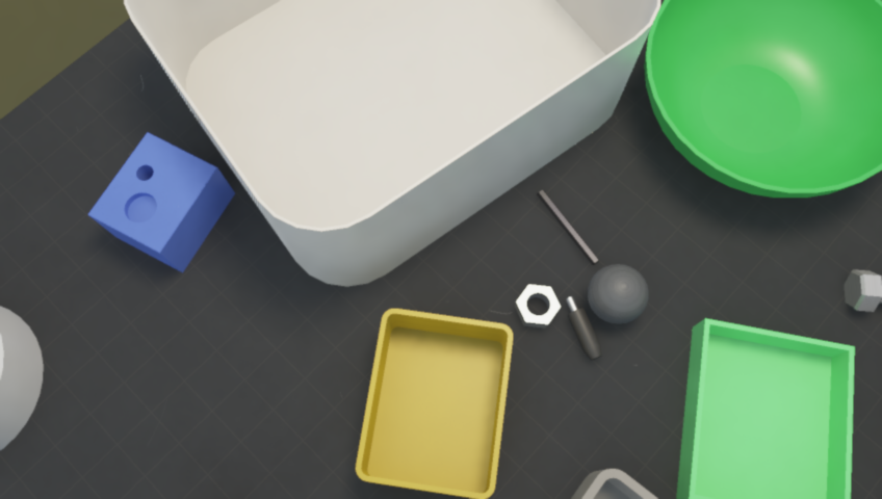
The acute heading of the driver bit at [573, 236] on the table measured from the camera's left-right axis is 55°.
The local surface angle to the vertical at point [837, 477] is 0°.
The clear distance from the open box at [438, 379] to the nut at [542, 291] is 18 mm.
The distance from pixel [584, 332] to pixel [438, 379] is 103 mm.
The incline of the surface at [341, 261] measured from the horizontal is 90°.
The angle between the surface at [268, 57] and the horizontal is 0°.
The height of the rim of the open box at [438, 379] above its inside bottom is 40 mm.
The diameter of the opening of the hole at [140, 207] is 21 mm.
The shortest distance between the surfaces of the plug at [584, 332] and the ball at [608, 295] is 5 mm.
